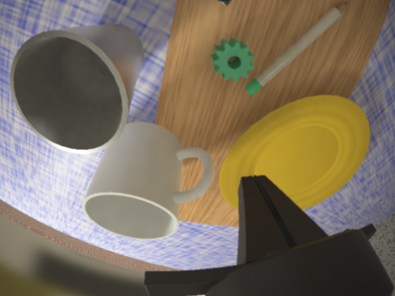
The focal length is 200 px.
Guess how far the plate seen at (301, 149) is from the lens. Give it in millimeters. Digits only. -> 226
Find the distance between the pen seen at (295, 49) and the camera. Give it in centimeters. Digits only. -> 14.2
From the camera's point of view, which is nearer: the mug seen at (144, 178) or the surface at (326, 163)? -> mug seen at (144, 178)
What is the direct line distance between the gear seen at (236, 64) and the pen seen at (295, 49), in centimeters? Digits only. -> 5.5
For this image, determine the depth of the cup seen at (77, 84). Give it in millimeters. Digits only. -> 135
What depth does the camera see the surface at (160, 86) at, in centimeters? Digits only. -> 17.9
